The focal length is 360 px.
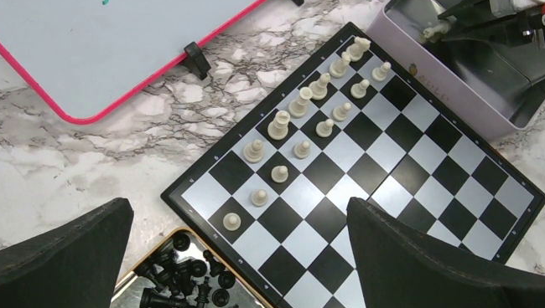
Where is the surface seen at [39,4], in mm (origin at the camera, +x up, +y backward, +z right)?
(114, -269, -178)

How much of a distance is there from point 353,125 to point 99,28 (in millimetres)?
254

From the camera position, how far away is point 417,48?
1.257ft

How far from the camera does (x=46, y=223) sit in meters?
0.318

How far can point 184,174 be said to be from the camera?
336mm

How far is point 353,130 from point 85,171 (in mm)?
265

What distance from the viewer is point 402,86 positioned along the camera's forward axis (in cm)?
40.0

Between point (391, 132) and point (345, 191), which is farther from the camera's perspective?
point (391, 132)

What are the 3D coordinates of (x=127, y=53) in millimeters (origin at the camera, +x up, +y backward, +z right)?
(91, -324, -131)

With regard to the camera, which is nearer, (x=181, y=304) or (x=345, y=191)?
(x=181, y=304)

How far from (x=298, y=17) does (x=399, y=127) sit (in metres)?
0.170

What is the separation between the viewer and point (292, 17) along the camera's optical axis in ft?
1.385

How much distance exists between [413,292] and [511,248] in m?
0.352

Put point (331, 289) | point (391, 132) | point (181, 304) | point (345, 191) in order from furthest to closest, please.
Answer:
1. point (391, 132)
2. point (345, 191)
3. point (331, 289)
4. point (181, 304)

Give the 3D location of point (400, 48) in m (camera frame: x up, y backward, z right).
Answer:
(0.114, -0.397, 0.137)

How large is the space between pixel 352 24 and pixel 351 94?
8.8 cm

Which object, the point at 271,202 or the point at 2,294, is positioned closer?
the point at 2,294

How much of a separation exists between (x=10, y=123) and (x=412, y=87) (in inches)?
16.24

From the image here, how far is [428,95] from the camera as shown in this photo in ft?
1.320

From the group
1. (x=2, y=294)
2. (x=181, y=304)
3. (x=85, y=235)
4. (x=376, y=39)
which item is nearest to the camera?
(x=2, y=294)

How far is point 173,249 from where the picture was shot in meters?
0.323

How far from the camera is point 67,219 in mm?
322

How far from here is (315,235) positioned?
339mm
